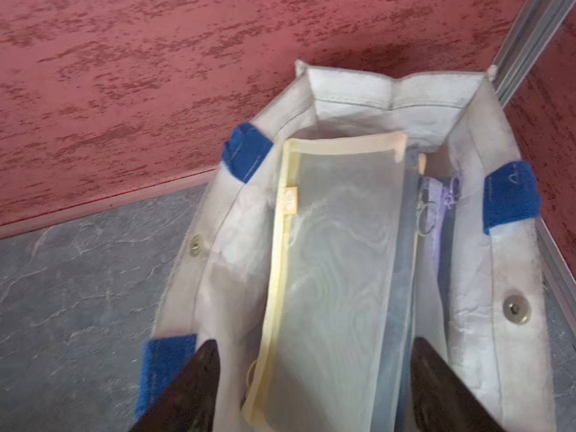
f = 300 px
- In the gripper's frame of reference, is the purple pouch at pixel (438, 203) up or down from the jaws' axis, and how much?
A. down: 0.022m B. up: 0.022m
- A. down: 0.022m
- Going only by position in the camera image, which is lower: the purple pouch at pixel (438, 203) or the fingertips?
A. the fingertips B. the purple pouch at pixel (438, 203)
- A. the fingertips
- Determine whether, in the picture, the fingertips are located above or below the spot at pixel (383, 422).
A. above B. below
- A. above
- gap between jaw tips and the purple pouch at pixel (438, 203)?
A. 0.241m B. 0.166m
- B. 0.166m
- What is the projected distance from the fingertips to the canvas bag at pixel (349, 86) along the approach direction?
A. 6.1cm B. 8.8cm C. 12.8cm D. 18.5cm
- D. 18.5cm
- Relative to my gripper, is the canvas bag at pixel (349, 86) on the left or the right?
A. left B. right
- B. right
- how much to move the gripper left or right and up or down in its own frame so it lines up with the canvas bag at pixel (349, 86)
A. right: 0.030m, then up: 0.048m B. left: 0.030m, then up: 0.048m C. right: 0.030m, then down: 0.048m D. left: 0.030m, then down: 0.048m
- A. right: 0.030m, then up: 0.048m
